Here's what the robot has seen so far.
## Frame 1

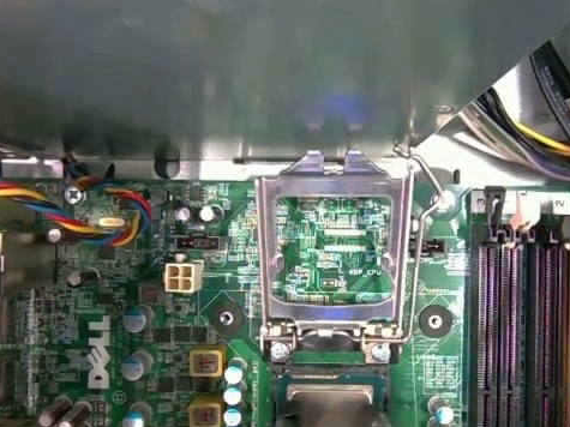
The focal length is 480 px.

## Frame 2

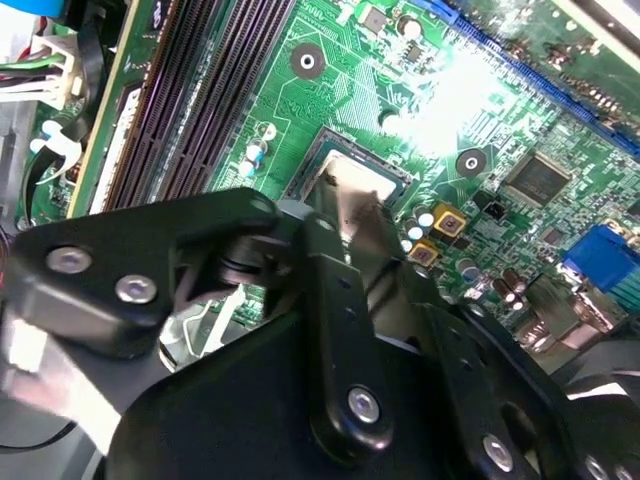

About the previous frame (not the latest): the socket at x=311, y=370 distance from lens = 166mm
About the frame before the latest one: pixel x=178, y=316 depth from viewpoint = 171mm
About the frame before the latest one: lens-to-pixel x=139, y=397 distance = 170mm
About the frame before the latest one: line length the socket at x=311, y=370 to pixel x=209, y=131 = 90mm
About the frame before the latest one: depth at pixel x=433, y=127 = 122mm
